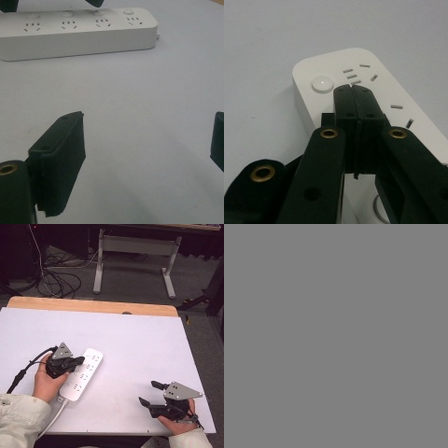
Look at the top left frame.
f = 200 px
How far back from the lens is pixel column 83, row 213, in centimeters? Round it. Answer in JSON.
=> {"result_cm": 13}
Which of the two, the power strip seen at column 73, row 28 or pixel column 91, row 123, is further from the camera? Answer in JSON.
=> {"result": "power strip seen at column 73, row 28"}
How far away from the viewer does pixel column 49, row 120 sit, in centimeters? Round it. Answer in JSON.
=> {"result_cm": 19}
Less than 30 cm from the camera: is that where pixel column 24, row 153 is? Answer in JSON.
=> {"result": true}
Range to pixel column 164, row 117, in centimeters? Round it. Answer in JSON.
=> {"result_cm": 19}
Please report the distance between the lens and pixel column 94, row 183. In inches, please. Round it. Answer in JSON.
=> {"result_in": 6}
